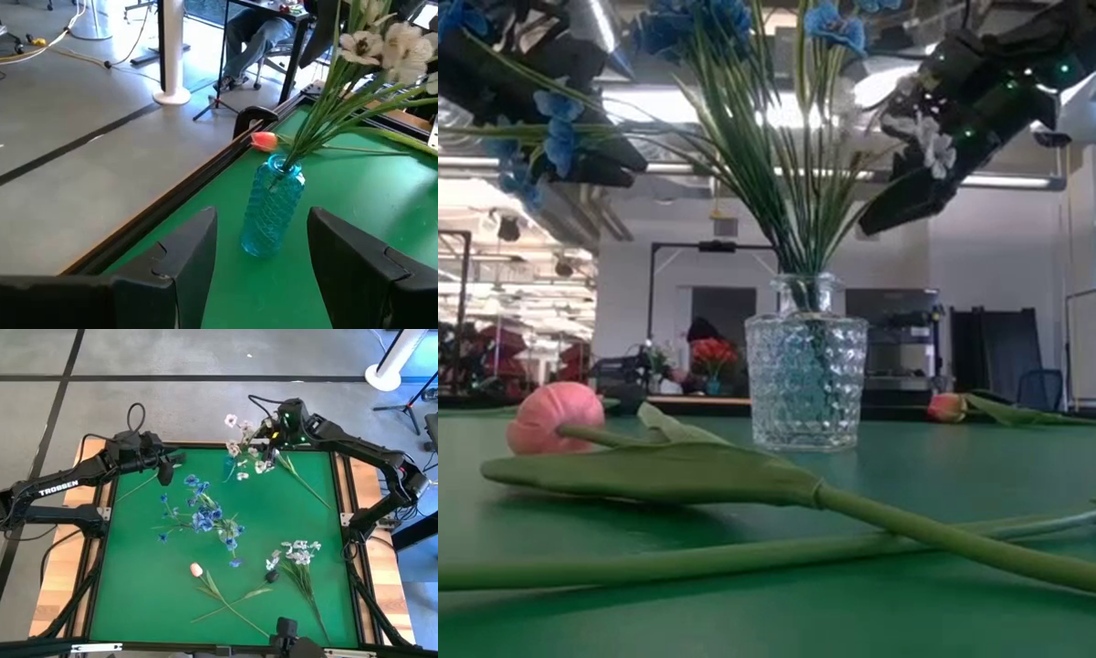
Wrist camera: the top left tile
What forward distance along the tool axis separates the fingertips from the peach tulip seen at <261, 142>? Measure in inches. Looks like 16.1 inches.
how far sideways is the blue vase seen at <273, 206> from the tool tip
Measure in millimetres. 27 millimetres to the right or so.
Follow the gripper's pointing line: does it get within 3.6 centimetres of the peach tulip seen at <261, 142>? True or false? False
